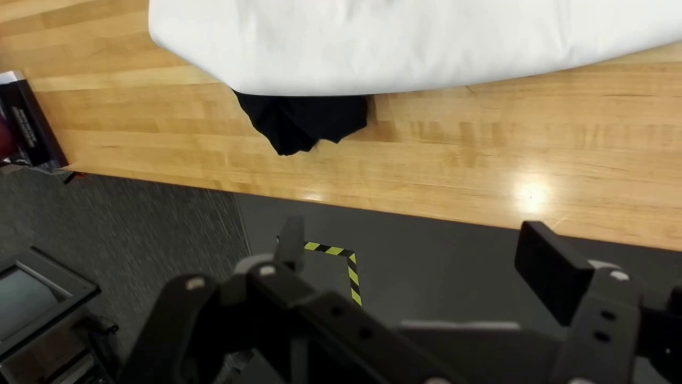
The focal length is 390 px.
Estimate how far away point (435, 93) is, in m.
0.415
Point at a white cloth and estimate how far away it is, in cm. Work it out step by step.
Location: (373, 47)
Opposite edges: (163, 48), (652, 48)
Size in pixels = 652 - 163 = 489 px
Physical size ~ 47.2 cm
Depth = focal length * physical size / size in pixels = 390 * 47.2 / 489 = 37.6 cm
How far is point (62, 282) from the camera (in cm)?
358.3
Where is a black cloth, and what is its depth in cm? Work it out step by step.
Location: (308, 123)
Opposite edges: (251, 122), (364, 127)
Size in pixels = sqrt((364 - 251)**2 + (127 - 122)**2) = 113 px
Physical size ~ 13.5 cm
Depth = focal length * physical size / size in pixels = 390 * 13.5 / 113 = 46.6 cm
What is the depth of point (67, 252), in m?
3.497
